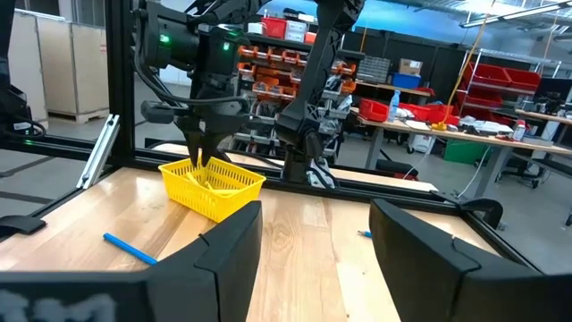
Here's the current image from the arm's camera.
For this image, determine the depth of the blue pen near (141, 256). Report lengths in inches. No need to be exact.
14 inches
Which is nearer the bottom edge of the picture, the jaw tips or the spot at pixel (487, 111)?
the jaw tips
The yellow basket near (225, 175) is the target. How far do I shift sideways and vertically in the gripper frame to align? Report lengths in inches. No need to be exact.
5 inches left and 6 inches down
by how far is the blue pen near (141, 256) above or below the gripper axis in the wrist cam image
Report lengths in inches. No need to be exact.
7 inches down
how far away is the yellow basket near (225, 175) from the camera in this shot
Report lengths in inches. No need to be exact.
21 inches
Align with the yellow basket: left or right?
left
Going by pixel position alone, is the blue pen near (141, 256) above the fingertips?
no
